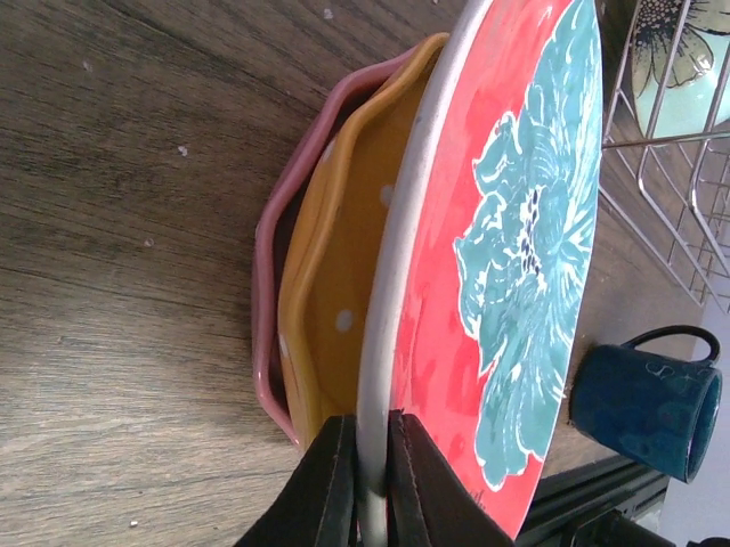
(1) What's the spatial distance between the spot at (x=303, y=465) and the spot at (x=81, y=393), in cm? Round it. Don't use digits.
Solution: Nine centimetres
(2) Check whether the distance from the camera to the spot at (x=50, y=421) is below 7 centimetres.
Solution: No
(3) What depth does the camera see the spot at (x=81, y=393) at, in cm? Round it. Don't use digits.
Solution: Thirteen centimetres
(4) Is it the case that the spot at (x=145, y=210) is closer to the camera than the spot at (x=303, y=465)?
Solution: No
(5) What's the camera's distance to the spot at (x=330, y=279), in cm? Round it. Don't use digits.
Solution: Twelve centimetres
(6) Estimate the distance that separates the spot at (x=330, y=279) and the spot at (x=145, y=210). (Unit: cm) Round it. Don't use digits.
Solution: Six centimetres
